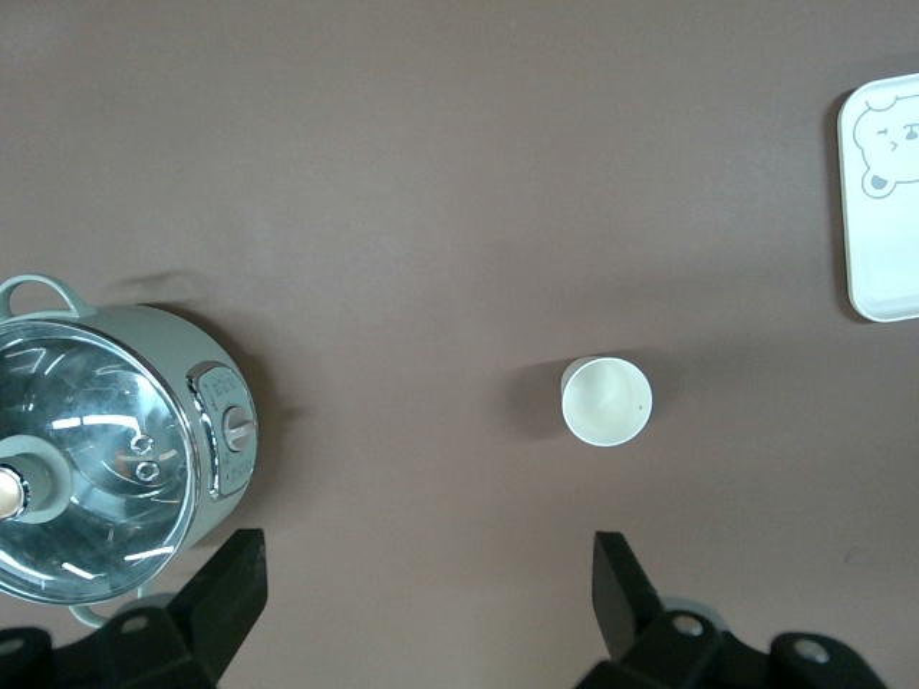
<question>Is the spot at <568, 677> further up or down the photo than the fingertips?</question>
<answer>down</answer>
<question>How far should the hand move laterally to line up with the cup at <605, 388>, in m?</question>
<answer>0.144 m to the right</answer>
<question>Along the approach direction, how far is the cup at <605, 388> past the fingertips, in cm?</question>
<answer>approx. 36.5 cm</answer>
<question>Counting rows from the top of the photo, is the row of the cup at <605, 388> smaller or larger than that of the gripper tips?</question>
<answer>smaller</answer>
